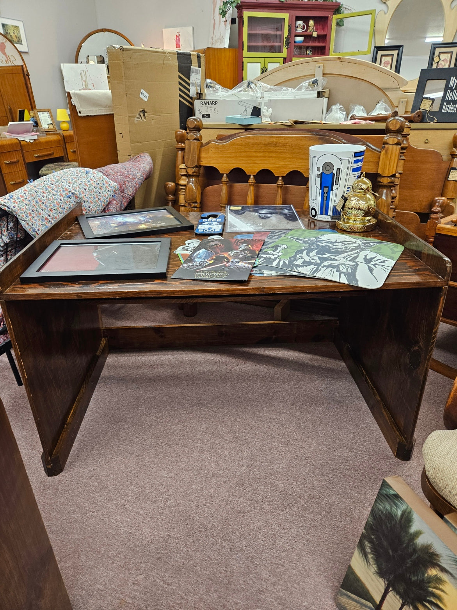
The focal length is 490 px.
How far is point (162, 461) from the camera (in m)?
1.703
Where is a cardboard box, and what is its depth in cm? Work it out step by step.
Position in the image: (152, 108)
Edge pixels: (150, 206), (153, 49)
Apparent size = √((153 − 150)² + (206 − 49)²) = 157 px
Real size ≈ 83.3 cm
Distance = focal length × real size ÷ apparent size = 490 × 83.3 ÷ 157 = 260.0 cm
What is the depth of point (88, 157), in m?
3.018
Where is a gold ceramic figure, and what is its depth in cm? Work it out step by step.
Position in the image: (359, 208)
Edge pixels: (353, 232), (364, 174)
Apparent size = √((364 − 353)² + (232 − 174)²) = 59 px
Real size ≈ 20.5 cm
Distance = focal length × real size ÷ apparent size = 490 × 20.5 ÷ 59 = 170.3 cm
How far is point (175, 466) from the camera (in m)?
1.684
